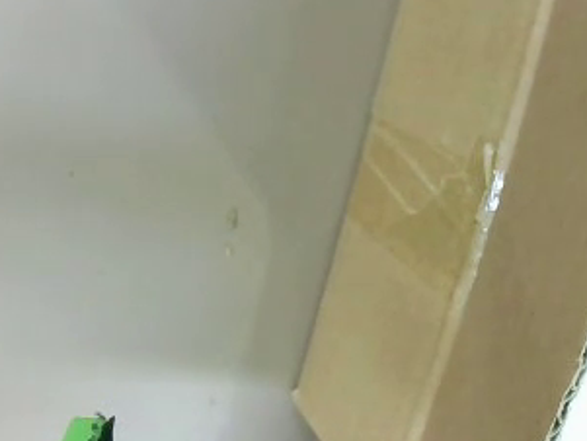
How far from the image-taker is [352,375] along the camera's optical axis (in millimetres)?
296

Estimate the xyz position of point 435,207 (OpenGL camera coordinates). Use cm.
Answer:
(5.2, 0.5, -25.5)

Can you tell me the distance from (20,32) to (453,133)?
0.17 m

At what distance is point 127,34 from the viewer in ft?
0.89

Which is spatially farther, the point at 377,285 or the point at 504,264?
the point at 377,285

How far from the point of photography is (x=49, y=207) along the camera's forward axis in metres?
0.28

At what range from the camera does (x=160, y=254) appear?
30.2 cm

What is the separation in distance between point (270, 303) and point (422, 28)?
14.2 cm

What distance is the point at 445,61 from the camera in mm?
264

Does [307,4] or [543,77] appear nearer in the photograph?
[543,77]

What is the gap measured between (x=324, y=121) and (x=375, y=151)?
0.085 ft

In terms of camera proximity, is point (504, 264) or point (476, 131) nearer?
point (504, 264)

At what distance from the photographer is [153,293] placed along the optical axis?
306 mm

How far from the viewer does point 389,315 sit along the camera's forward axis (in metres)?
0.27

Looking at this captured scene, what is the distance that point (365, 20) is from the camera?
0.30 meters

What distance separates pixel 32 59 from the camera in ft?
0.86

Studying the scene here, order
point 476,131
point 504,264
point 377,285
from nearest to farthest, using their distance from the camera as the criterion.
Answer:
point 504,264 → point 476,131 → point 377,285

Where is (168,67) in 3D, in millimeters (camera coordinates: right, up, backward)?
(-50, 63, -282)

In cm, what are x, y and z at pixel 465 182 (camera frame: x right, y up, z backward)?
(5.9, 1.3, -23.9)

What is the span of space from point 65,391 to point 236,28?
177mm

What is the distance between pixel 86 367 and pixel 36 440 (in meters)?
0.04

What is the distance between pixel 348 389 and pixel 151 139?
0.13 meters

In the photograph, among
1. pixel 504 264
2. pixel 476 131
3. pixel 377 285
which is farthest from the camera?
pixel 377 285
